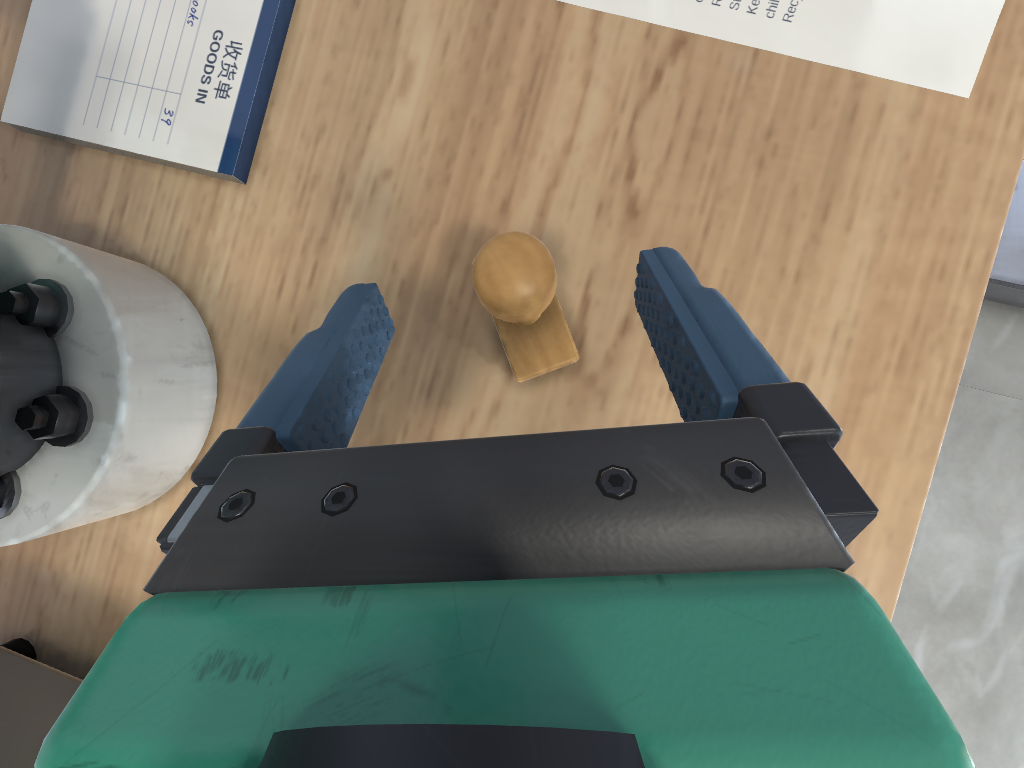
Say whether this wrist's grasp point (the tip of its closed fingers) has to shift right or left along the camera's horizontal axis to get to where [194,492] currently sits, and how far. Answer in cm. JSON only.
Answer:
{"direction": "left", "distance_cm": 5.1}

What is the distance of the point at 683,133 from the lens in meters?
0.184

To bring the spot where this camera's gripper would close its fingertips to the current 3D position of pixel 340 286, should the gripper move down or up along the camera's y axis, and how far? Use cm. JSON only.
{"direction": "up", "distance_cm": 2.3}

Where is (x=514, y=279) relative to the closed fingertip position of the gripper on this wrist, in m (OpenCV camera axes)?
(0.002, -0.003, -0.004)

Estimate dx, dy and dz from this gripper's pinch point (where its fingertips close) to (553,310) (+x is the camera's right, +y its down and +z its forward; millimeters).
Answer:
(20, -5, 51)

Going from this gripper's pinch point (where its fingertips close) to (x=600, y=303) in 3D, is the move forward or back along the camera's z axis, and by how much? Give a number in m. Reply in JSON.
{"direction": "forward", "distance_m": 0.068}

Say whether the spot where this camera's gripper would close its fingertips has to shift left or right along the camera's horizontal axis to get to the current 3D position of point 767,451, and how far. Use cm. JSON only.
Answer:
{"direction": "right", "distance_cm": 3.2}

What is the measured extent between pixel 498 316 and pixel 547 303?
17 millimetres

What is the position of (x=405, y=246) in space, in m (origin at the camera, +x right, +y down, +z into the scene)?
(-0.055, -0.071, 0.197)

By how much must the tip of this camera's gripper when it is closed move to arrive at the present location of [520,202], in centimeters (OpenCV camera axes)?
(0.6, -6.2, 7.3)

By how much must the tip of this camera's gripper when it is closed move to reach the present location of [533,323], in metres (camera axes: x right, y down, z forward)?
(0.011, 0.001, 0.052)

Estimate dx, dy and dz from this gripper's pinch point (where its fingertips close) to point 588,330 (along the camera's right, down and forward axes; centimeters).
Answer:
(3.8, 0.2, 6.8)

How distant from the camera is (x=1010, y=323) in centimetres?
84.0

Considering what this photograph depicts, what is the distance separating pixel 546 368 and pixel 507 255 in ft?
0.215

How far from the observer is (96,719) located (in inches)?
1.36

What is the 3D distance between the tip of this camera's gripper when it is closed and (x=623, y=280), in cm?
9.0

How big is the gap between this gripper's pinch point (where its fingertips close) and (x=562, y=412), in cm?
8.5

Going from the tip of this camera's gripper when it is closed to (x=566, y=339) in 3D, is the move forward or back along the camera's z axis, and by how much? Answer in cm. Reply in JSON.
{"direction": "forward", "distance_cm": 5.1}

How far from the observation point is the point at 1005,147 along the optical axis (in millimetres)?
169
